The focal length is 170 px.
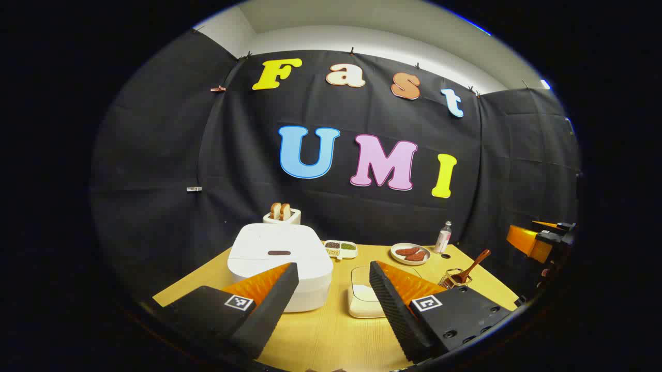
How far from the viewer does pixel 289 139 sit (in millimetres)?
832

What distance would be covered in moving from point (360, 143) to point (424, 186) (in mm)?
444

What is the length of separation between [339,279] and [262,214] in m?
0.588

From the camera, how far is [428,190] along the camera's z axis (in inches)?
32.08

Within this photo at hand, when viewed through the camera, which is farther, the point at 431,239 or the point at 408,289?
the point at 431,239

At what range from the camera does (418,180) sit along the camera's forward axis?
814 mm

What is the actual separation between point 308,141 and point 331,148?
128 millimetres

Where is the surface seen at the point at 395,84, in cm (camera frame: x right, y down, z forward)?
(39.1, -73.2, 76.6)

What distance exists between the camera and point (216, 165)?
0.795 m

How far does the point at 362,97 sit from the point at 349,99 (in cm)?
7.9

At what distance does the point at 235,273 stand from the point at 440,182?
1019mm

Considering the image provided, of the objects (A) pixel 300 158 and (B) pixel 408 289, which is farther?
(A) pixel 300 158

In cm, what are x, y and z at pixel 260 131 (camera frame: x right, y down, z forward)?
(-40.1, -37.3, 82.5)

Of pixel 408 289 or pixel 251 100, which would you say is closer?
pixel 408 289

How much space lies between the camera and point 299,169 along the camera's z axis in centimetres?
84.7

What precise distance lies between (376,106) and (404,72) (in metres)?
0.420

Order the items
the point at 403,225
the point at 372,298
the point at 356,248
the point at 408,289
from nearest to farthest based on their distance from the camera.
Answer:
1. the point at 408,289
2. the point at 372,298
3. the point at 356,248
4. the point at 403,225

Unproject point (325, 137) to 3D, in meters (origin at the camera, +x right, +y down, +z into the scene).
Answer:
(-0.035, -0.312, 0.831)

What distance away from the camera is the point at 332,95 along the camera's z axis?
2.634 ft

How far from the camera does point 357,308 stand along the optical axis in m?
0.286

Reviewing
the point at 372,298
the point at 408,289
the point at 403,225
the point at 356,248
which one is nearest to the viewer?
the point at 408,289

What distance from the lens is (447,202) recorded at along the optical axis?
81.1 cm

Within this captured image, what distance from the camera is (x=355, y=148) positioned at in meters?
0.834
